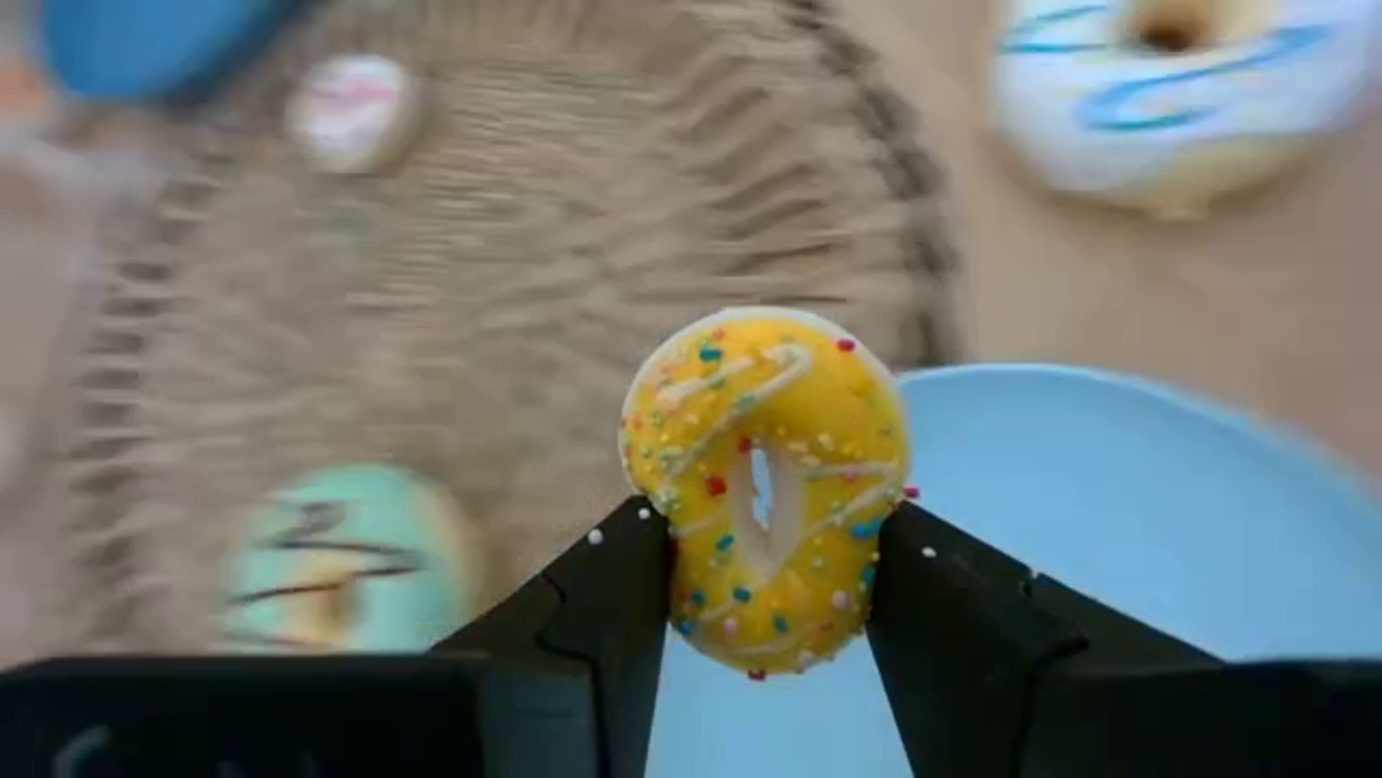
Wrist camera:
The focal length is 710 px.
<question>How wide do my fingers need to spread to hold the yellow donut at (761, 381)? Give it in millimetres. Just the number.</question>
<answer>32</answer>
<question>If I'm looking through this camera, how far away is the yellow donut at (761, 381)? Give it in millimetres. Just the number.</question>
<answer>88</answer>
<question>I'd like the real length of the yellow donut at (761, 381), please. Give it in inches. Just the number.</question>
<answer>1.8</answer>
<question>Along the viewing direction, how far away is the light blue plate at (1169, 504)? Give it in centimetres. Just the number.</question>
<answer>14.5</answer>
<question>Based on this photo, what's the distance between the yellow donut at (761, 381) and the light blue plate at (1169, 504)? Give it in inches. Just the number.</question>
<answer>4.3</answer>
